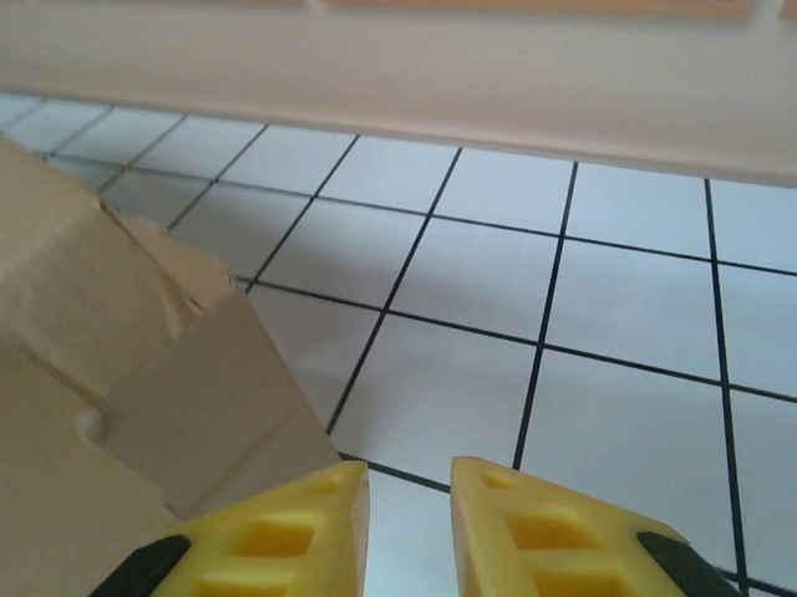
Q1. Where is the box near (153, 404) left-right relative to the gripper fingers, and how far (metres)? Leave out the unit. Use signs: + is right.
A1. -0.073

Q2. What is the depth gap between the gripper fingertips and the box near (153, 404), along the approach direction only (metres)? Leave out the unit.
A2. 0.045

